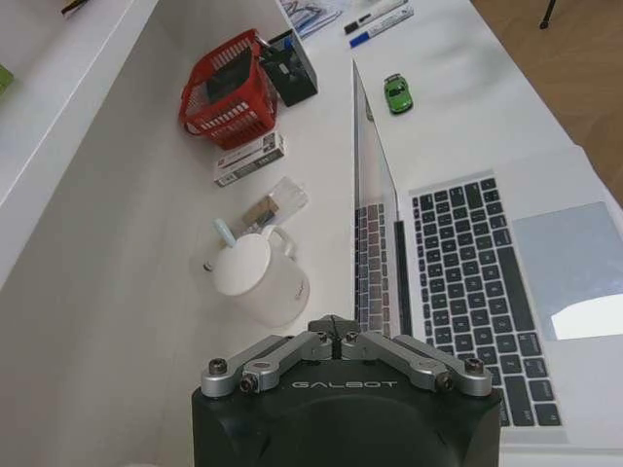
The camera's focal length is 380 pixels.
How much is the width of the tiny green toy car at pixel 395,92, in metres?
Probably around 0.038 metres.
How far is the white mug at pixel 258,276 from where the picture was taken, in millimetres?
The depth is 425 millimetres.
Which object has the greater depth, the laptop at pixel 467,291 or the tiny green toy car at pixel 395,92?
Farther: the tiny green toy car
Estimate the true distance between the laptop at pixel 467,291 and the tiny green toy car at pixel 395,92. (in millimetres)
approx 379 millimetres
